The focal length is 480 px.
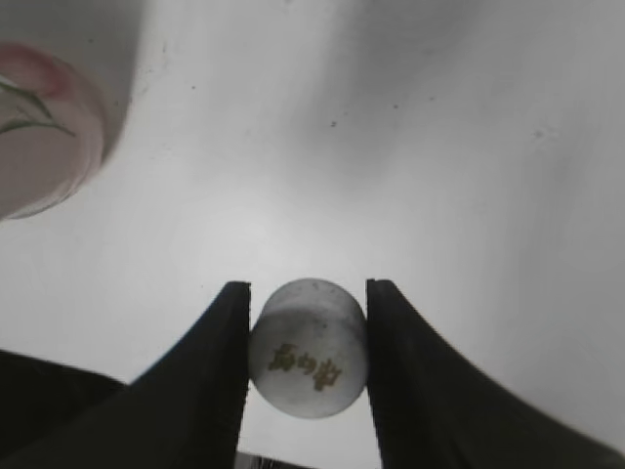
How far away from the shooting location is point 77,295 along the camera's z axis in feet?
0.719

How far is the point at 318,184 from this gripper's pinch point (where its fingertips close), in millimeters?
85

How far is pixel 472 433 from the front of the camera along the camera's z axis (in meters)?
0.061

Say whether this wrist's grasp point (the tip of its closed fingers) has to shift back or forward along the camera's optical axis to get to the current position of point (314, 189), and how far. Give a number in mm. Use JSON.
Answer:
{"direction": "forward", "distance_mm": 77}

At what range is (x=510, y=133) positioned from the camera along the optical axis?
186 mm

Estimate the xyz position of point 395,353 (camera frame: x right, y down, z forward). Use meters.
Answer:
(0.014, 0.024, 0.086)

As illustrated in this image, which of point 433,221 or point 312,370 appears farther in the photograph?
point 433,221

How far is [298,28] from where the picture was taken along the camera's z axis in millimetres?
181

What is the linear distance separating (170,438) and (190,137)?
150 millimetres

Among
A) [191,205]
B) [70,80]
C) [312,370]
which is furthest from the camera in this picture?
[191,205]

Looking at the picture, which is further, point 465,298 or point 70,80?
point 465,298

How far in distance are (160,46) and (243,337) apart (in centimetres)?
13.1

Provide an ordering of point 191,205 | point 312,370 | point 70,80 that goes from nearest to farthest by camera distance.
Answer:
1. point 312,370
2. point 70,80
3. point 191,205

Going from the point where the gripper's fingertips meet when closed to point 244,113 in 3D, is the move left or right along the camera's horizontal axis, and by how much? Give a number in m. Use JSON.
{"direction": "left", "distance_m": 0.027}

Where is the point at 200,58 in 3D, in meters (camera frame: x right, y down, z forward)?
(-0.044, -0.061, 0.186)

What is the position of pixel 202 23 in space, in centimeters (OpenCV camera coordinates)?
(-4.3, -7.3, 18.3)

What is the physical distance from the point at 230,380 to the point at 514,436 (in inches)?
2.01

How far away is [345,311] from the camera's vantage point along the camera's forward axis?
11.0 cm

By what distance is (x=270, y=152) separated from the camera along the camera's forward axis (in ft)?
0.639

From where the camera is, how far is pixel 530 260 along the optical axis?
200 mm

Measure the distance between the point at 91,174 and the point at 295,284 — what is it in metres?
0.122

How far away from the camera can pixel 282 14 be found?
18.0 cm

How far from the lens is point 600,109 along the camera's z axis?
0.593ft

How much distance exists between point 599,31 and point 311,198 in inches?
4.81

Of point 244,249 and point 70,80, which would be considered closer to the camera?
point 70,80

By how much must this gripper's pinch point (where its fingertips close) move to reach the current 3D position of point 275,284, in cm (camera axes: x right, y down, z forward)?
(-1.6, 0.5, 9.0)
